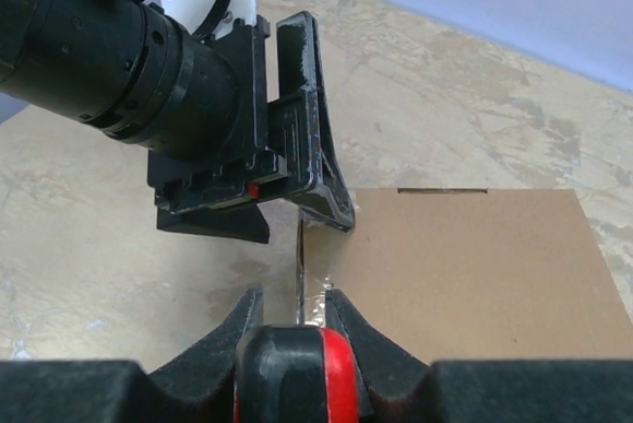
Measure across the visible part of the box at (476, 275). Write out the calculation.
Actual size ≈ 18.5 cm
Opposite edges: (300, 275), (610, 275)
Apparent size = 610 − 300 = 310 px
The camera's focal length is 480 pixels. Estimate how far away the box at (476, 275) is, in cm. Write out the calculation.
Depth = focal length × actual size / apparent size = 480 × 18.5 / 310 = 28.6 cm
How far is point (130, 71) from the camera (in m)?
0.179
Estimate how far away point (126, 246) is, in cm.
35.1
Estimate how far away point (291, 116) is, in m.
0.230
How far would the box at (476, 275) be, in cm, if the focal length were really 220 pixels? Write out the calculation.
Depth = focal length × actual size / apparent size = 220 × 18.5 / 310 = 13.1 cm
